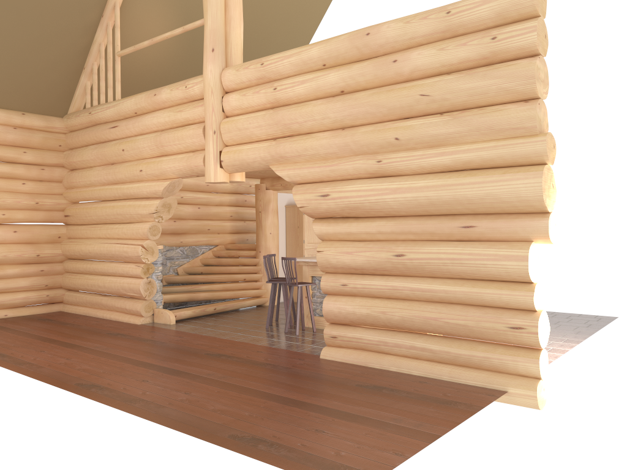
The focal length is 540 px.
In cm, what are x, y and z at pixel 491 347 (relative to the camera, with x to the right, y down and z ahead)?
(202, 128, 616)

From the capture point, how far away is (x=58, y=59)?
37.5ft

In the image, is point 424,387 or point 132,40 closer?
point 424,387

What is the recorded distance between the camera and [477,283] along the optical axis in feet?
20.6

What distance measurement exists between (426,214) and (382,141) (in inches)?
43.4

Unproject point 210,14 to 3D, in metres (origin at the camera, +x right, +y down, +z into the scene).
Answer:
(-1.70, -3.64, 8.97)

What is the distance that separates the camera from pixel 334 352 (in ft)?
24.5

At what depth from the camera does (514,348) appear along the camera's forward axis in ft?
19.8

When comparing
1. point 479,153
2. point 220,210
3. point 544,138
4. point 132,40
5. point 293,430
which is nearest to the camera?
point 293,430

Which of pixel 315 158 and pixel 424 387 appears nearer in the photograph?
pixel 424 387

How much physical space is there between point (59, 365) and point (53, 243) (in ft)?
19.0

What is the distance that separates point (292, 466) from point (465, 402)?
2.25 meters

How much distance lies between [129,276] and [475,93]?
752cm

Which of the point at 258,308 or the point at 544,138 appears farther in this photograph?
the point at 258,308

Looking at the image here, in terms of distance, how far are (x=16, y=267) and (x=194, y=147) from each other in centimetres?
525

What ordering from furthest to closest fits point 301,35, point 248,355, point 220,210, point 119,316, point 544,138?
point 301,35
point 220,210
point 119,316
point 248,355
point 544,138

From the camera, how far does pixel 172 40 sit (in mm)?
12818

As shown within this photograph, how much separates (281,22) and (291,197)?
478 centimetres

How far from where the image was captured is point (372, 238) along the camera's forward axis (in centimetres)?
724

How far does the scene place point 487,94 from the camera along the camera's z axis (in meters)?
6.15

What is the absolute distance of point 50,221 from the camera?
12245 mm

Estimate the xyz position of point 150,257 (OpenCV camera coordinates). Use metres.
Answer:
(-3.16, 0.43, 10.56)

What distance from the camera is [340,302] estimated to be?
24.4 ft
